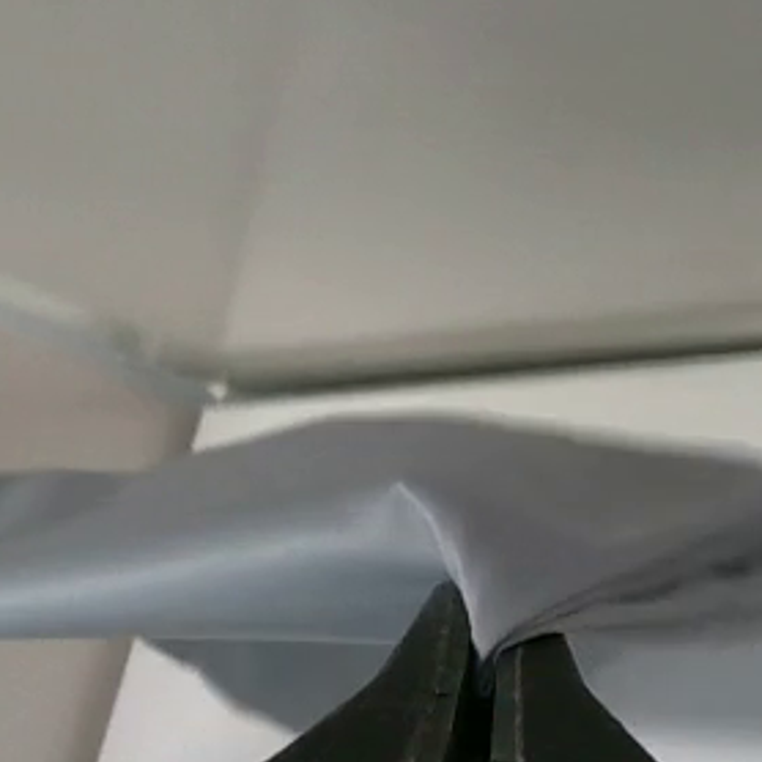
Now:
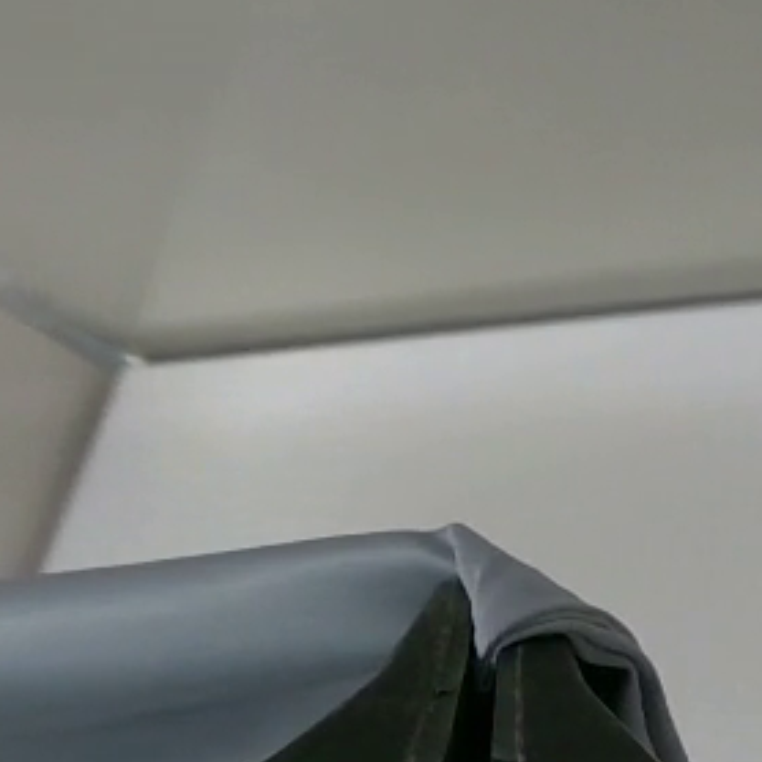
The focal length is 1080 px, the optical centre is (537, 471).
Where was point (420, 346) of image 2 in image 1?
[516, 385]
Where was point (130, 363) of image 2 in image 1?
[214, 396]
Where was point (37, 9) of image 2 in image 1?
[29, 77]
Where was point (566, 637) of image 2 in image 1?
on the gripper
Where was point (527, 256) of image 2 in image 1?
[630, 298]
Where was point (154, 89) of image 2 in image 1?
[178, 149]
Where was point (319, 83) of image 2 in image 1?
[361, 137]
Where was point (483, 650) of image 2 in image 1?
on the gripper
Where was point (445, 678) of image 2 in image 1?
on the gripper
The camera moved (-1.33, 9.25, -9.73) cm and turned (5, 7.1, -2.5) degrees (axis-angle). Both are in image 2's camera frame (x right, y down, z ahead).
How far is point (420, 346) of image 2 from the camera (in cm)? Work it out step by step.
Same point in image 1: (516, 385)
Lens distortion: small
Corrected for the turn = (516, 385) rotated by (-5, -7.1, 2.5) degrees = (383, 475)
Disparity in y = 475 - 346 = 129 px
Pixels from centre = 475 - 471 = 4 px
Depth = (focal length * move down - pixels from centre * move ahead) / disparity = (1080 * 9.25 - 4 * (-9.73)) / 129 = (9990 - (-38.92)) / 129 = 10028.92 / 129 = 77.7 cm
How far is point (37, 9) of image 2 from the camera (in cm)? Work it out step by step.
Same point in image 1: (29, 77)
Lens distortion: small
Corrected for the turn = (29, 77) rotated by (-5, -7.1, 2.5) degrees = (-110, 133)
Disparity in x = -110 - 37 = -147 px
Pixels from centre = -110 - 537 = -647 px
Depth = (focal length * move right - pixels from centre * move ahead) / disparity = (1080 * (-1.33) - (-647) * (-9.73)) / (-147) = (-1436.4 - 6295.31) / (-147) = -7731.71 / (-147) = 52.6 cm
